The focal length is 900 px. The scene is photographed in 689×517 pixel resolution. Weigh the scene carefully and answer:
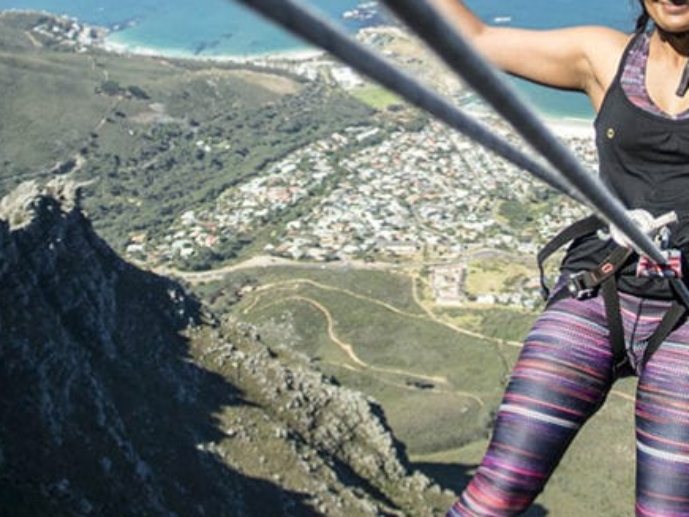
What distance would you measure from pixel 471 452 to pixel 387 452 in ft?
56.0

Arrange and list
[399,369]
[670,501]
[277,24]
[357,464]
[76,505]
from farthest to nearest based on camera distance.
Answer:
[399,369], [357,464], [76,505], [670,501], [277,24]

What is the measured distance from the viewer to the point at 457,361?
68.8m

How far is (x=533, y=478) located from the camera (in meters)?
4.90

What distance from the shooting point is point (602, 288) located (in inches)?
197

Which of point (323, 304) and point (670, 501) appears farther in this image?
point (323, 304)

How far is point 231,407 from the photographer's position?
127 ft

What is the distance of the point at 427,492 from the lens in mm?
40582

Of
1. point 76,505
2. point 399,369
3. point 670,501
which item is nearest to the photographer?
point 670,501

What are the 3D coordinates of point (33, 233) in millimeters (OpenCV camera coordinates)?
(-11165, -909, 33159)

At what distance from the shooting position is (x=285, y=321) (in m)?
75.7

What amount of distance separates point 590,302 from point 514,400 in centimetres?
72

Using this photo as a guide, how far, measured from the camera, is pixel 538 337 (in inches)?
201

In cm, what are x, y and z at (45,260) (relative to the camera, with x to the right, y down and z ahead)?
(-1095, 6, 3372)

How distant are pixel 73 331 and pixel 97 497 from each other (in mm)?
10491

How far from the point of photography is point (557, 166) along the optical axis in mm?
2760

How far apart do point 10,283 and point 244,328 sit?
54.2ft

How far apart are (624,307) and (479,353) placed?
65.7 metres

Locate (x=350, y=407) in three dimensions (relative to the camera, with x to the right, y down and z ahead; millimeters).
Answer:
(322, 6745, 40732)

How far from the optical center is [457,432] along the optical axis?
193ft

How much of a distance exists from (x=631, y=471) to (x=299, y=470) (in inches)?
951

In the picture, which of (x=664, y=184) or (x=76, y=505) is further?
(x=76, y=505)

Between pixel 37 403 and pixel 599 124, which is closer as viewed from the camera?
pixel 599 124
